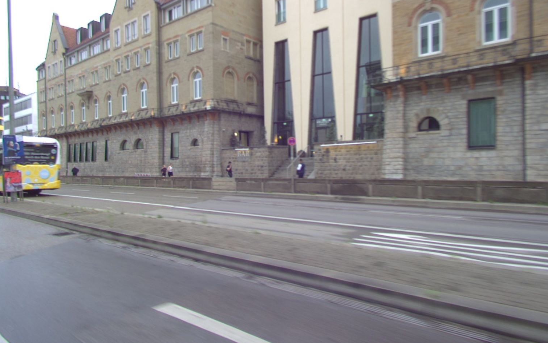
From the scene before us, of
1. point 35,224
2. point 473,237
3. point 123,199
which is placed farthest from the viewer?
point 123,199

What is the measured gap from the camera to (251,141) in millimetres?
32370

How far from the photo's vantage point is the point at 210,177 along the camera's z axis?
2850 cm

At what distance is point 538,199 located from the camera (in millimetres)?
13270

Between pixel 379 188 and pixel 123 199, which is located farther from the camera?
pixel 123 199

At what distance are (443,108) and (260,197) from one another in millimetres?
10248

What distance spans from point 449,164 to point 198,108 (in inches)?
769

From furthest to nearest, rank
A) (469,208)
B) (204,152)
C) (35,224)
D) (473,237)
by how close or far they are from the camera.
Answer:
(204,152) → (469,208) → (35,224) → (473,237)

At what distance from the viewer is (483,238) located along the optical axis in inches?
315

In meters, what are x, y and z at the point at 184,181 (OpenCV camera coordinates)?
(-6.25, 0.70, 24.86)

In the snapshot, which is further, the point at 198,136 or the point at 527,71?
the point at 198,136

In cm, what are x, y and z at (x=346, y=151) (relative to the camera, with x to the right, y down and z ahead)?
(438, -119, 2237)

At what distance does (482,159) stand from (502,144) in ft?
3.21

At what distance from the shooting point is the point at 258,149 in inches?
1046

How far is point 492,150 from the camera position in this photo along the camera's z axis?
57.0ft

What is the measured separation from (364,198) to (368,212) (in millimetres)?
3814

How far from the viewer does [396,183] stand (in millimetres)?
16188

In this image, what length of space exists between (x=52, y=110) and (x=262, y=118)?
34266 mm

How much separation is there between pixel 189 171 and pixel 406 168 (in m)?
17.8

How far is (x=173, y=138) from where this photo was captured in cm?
3209

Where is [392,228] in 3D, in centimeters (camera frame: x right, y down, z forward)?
(292, 137, 925)

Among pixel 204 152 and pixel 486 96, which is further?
pixel 204 152

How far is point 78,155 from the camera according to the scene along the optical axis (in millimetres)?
43464
